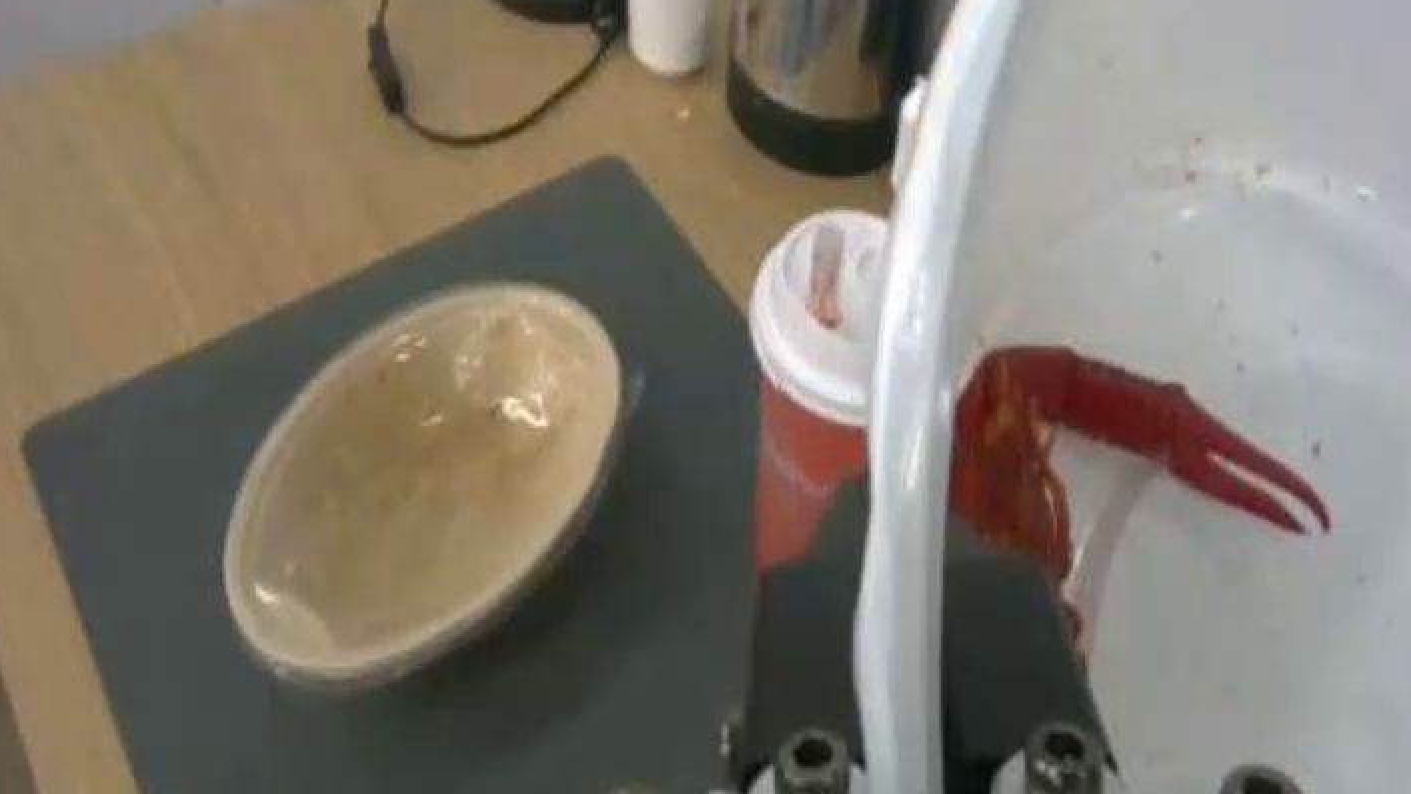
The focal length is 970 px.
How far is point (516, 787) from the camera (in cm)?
48.2
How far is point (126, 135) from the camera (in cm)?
68.6
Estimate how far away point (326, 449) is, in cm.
50.2
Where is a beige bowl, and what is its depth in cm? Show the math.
Pixel: (436, 465)
Opposite edges: (314, 379), (526, 583)
Apparent span = √((526 − 314)² + (583 − 379)²) = 294 px
Real span ≈ 15.3 cm
Distance = focal length × real span / apparent span = 970 × 15.3 / 294 = 50.5 cm
